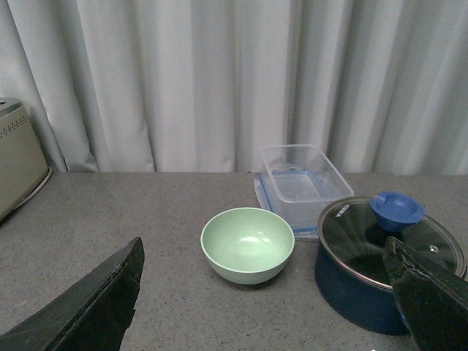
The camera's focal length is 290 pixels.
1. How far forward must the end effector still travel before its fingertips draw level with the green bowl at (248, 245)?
0.279 meters
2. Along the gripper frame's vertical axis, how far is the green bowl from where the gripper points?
Down 0.259 meters
